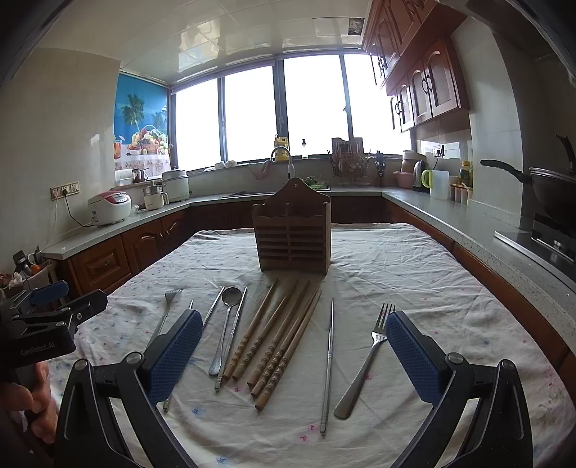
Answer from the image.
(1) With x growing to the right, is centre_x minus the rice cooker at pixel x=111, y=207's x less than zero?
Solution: No
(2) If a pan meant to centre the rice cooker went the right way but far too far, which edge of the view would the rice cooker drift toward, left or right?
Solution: Right
